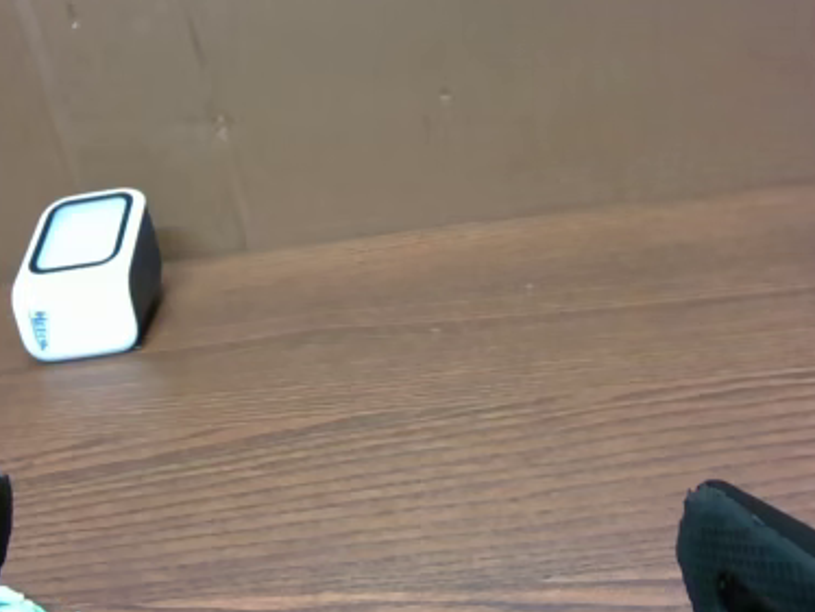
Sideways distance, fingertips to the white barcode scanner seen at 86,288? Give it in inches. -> left: 7
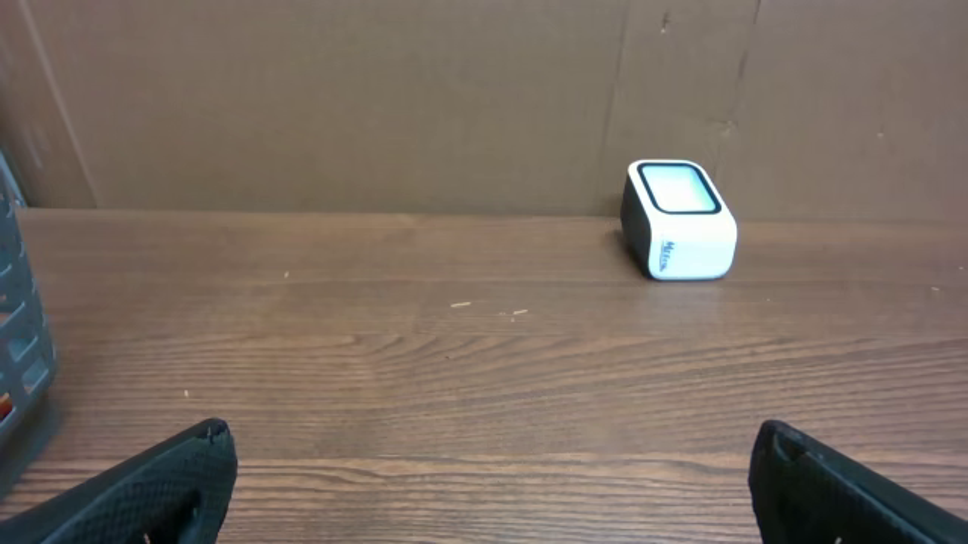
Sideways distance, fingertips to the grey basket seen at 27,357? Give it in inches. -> left: 10
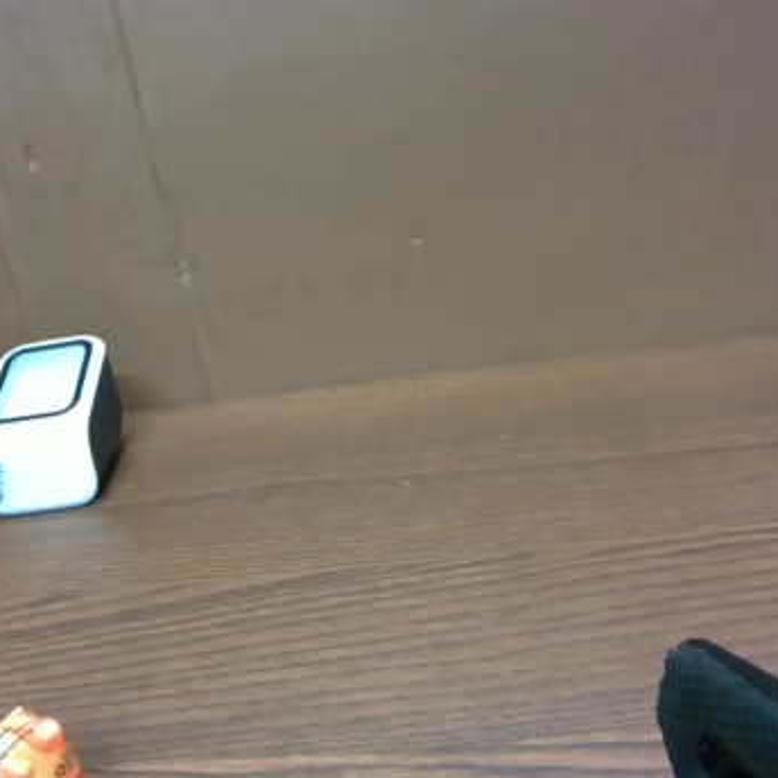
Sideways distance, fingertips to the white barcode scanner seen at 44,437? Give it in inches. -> left: 7
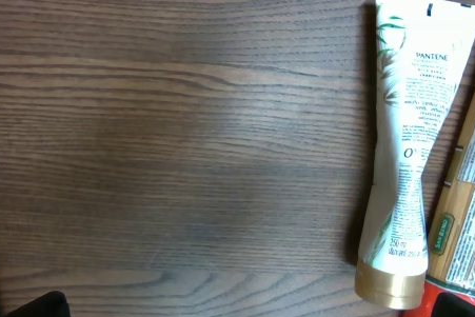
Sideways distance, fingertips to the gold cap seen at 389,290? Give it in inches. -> right: 4
